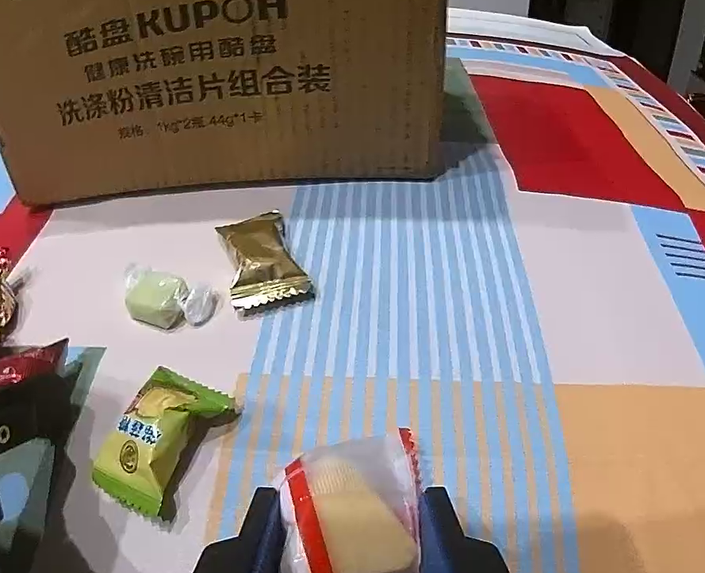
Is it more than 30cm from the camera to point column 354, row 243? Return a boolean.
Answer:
false
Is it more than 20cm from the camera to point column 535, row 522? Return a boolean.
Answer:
false
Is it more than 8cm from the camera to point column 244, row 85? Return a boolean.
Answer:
true
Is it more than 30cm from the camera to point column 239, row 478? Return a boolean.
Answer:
false
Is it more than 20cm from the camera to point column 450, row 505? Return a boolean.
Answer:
false
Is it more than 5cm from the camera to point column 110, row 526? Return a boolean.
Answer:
true
